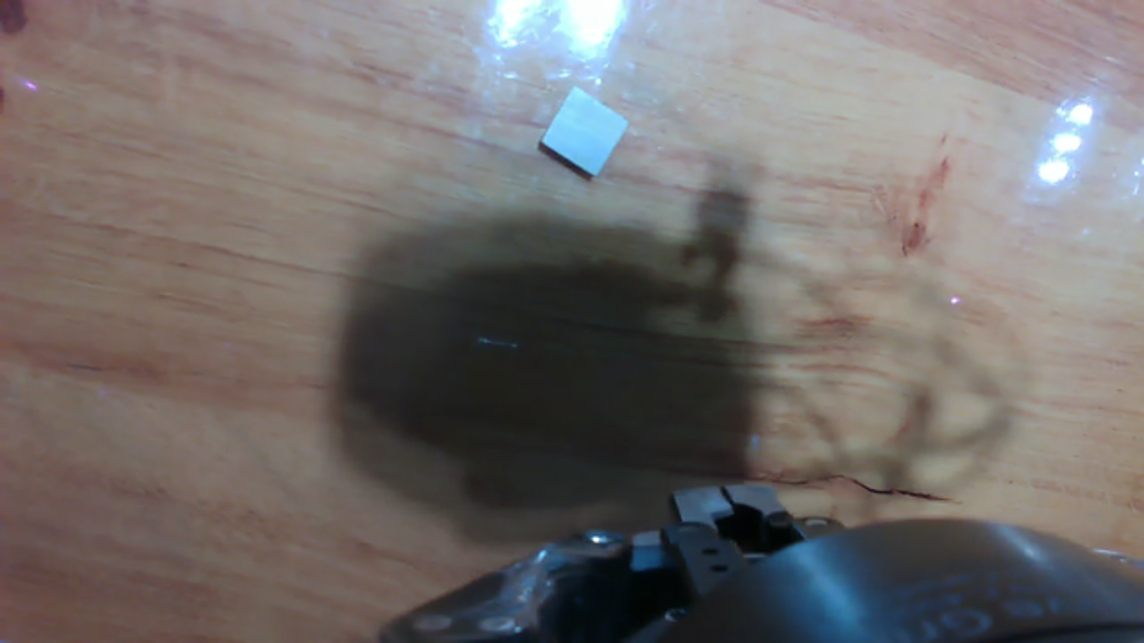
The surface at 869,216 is 0.0 centimetres above the table.
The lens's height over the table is 40.3 centimetres.
